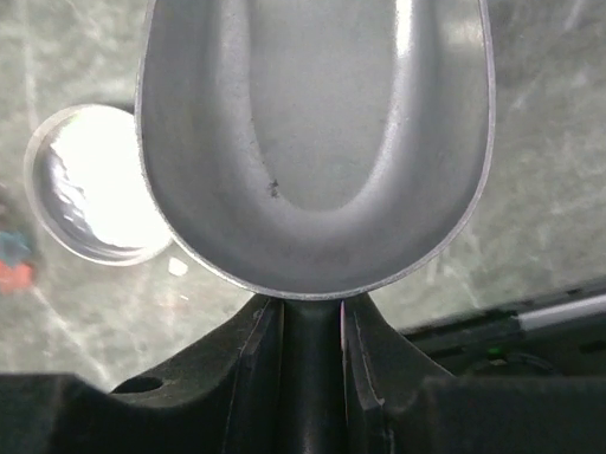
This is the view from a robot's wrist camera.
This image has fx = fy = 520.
Is it the case that the point at (x=178, y=93) is closer to the camera than the point at (x=139, y=227)? Format: JSON
Answer:
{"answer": true}
From the viewpoint of this shot, is the point at (x=6, y=36) under 63 centimetres away? Format: JSON
Answer:
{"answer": true}
Given the point at (x=331, y=176) and the point at (x=33, y=219), return the one closer to the camera. Format: JSON
Answer:
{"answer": "point at (x=331, y=176)"}
how far is it the point at (x=33, y=219) to the point at (x=178, y=93)
Give it in centimetres. Format: JSON
Answer:
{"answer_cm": 21}
distance from camera to the point at (x=311, y=195)? Give it in centimetres. Format: JSON
Answer:
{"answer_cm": 15}
